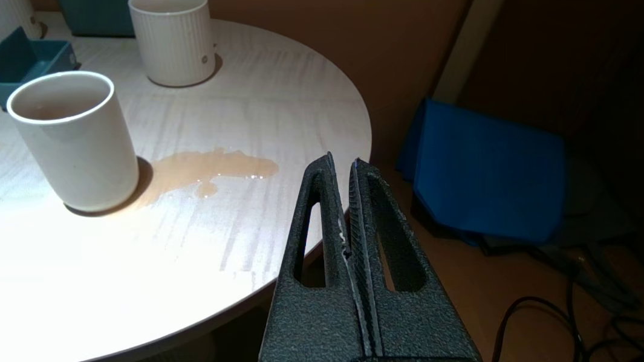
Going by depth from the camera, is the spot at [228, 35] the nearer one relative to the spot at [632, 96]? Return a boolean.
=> True
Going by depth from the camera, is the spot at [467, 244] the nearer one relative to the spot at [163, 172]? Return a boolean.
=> False
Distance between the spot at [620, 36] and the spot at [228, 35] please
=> About 67.4 cm
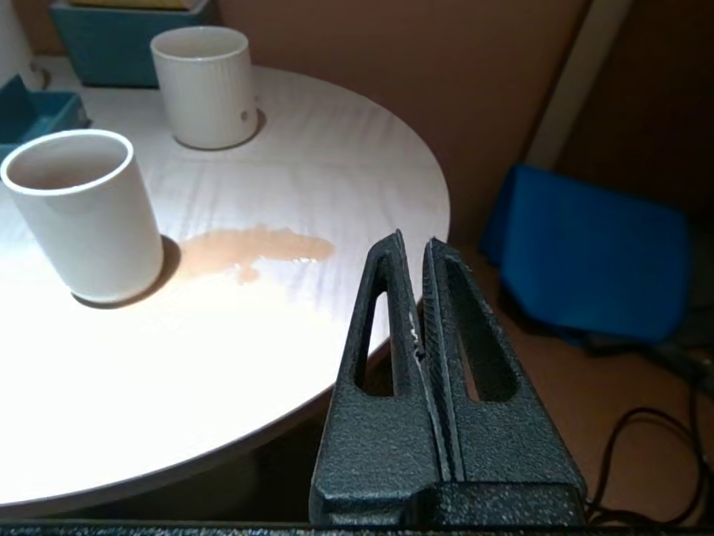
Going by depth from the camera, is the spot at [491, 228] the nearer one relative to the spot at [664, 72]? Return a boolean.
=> False
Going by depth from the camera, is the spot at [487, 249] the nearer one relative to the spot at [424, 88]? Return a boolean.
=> False
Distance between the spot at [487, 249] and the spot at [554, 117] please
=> About 24.5 cm
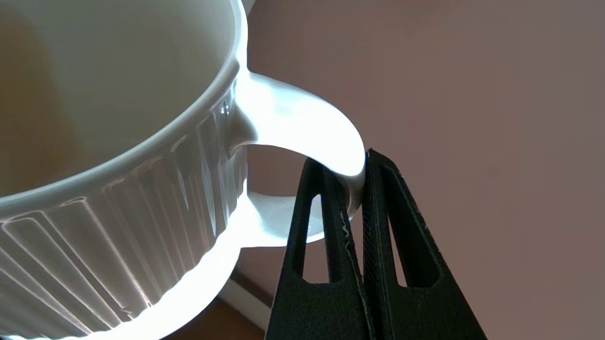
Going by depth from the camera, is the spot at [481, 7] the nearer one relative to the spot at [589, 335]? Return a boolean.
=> True
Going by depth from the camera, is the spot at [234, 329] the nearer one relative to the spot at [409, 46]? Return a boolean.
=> False
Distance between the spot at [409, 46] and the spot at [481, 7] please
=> About 8.6 cm
